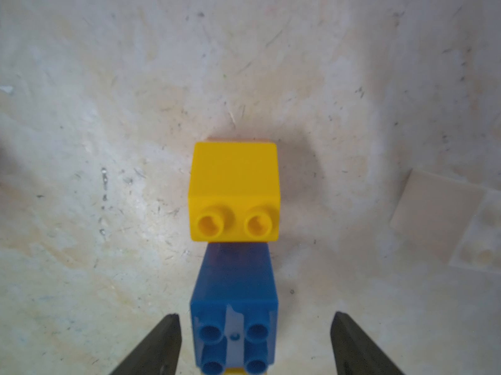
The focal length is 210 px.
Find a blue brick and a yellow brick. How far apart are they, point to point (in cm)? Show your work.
Blue brick: pixel (234, 298), depth ≈ 7.3 cm
Yellow brick: pixel (234, 185), depth ≈ 7.1 cm
Difference in the image plane ≈ 3.7 cm
Depth difference = 7.3 - 7.1 = 0.2 cm
Distance = sqrt(difference in the image plane^2 + depth difference^2) = sqrt(3.7^2 + 0.2^2) = 3.7 cm
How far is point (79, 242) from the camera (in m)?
0.11
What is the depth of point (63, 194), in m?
0.10
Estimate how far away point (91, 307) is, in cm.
12.9
